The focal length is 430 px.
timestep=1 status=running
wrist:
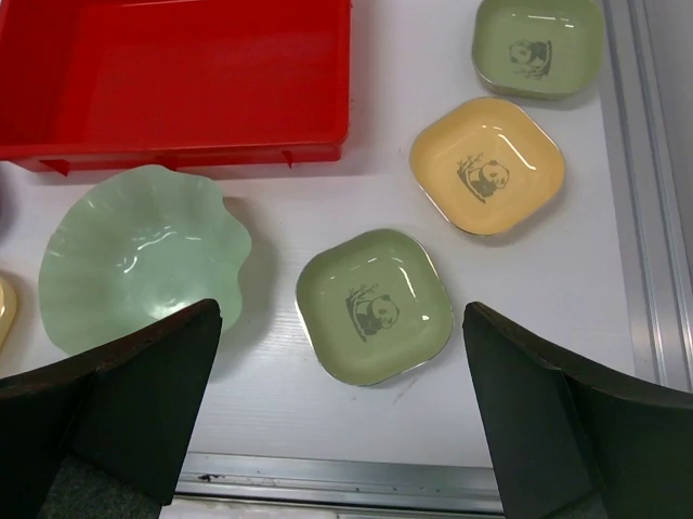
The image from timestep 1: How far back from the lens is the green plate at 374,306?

456 mm

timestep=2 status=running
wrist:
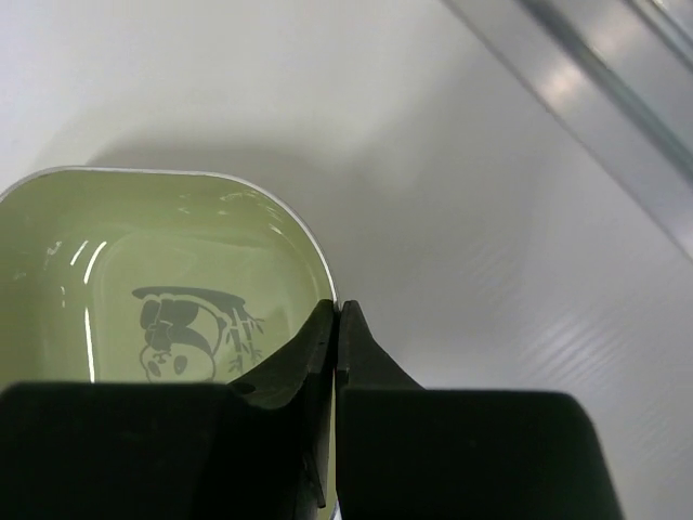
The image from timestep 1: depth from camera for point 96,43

582 mm

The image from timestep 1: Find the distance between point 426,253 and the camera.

431 mm

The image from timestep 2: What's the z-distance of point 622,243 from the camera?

167 mm

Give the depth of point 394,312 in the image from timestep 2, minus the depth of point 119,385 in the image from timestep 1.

87 mm

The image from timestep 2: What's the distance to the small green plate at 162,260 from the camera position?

175 mm

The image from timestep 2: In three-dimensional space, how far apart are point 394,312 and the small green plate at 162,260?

98 mm

